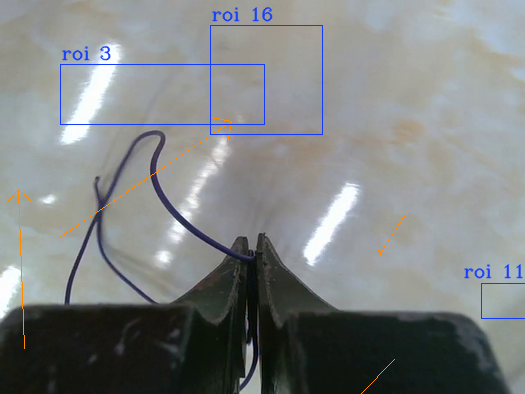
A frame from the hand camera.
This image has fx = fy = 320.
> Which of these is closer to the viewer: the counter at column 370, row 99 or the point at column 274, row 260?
the point at column 274, row 260
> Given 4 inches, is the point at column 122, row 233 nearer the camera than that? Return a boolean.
false
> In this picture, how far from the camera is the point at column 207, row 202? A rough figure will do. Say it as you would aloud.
six inches
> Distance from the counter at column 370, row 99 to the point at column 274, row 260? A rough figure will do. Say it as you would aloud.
four inches
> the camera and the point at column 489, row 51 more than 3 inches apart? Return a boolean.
true
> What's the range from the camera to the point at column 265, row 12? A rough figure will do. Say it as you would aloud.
six inches
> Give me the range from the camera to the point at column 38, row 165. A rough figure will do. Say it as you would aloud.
six inches
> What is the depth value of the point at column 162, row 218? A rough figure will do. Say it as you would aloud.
six inches
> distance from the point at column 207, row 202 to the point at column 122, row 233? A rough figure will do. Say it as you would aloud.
two inches
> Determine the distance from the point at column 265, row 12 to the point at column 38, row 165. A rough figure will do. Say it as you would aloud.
five inches
